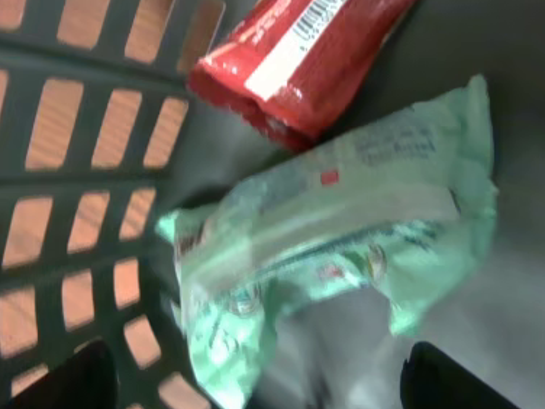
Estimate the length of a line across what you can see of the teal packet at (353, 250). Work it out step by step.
Physical size ≈ 10.1 cm
Edges: (181, 328), (495, 187)
Size in the image = √((495 - 181)² + (328 - 187)²) = 344 px
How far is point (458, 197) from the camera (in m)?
0.119
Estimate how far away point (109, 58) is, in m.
0.135
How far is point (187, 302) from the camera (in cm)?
15.1
